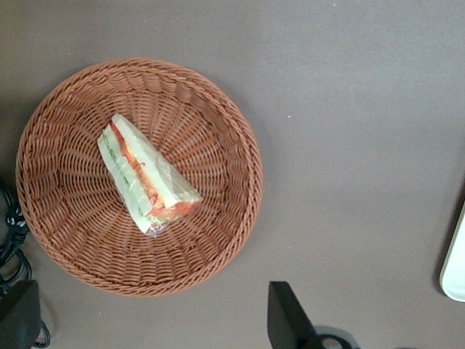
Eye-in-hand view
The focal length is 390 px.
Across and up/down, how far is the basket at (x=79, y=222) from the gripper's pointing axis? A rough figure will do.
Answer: Move the gripper 128 mm to the left and 85 mm down.
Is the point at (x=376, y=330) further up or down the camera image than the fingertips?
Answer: The point at (x=376, y=330) is further down in the camera image.
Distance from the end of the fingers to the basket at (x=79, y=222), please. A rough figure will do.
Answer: Looks like 378 mm.
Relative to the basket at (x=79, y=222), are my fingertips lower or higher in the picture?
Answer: The fingertips are lower in the picture.
